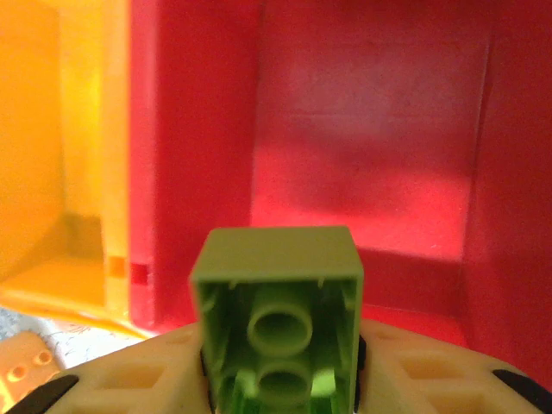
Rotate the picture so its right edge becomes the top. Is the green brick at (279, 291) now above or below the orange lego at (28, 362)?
Above.
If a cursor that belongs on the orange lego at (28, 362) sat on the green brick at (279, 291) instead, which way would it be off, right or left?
Right.
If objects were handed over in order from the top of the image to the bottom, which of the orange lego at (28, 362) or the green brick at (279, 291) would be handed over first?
The green brick.
